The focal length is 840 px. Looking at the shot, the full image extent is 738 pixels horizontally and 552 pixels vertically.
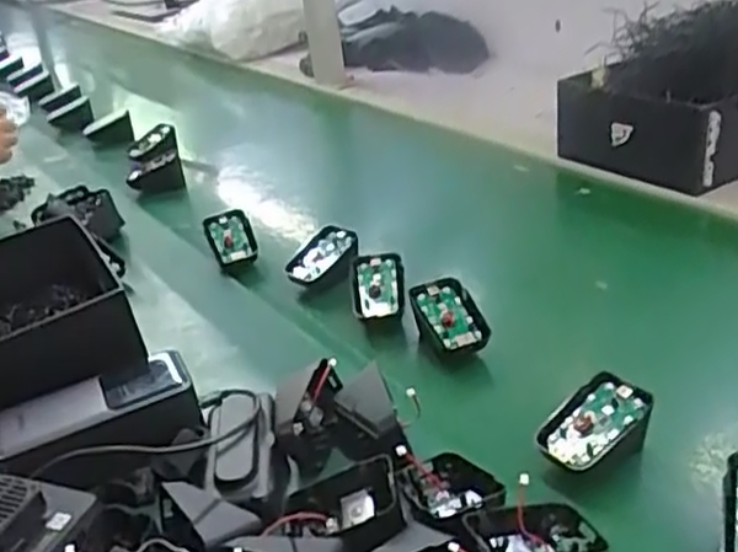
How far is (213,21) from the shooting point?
1.785 meters

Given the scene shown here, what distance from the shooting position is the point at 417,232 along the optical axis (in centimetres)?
144.3

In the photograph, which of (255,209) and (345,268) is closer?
(345,268)

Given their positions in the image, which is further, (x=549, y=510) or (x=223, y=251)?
(x=223, y=251)

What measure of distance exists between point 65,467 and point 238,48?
1.401 metres

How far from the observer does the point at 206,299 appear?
0.794 metres

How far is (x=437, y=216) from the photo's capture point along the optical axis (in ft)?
4.742

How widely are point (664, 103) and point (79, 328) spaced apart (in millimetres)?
610

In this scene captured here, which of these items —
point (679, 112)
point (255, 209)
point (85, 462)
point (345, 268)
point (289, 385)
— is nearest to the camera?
point (85, 462)

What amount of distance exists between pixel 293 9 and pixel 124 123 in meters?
0.670

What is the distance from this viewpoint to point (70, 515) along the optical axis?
1.544 ft

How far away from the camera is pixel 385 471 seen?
18.94 inches

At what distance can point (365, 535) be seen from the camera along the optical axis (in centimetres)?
44.0

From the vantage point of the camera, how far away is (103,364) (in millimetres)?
588

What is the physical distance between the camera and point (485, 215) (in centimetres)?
145.2

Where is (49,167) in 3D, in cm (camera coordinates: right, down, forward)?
(-45.8, -15.5, 119.4)

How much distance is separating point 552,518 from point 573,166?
0.576 m

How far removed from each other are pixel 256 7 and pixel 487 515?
1.476 metres

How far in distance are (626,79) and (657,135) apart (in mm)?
78

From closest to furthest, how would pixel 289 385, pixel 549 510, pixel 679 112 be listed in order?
pixel 549 510
pixel 289 385
pixel 679 112

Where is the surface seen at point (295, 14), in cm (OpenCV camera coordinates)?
(-15.9, -56.9, 181.8)

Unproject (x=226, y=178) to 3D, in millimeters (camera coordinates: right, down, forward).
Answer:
(-192, -131, 1127)

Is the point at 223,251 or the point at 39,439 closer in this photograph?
the point at 39,439
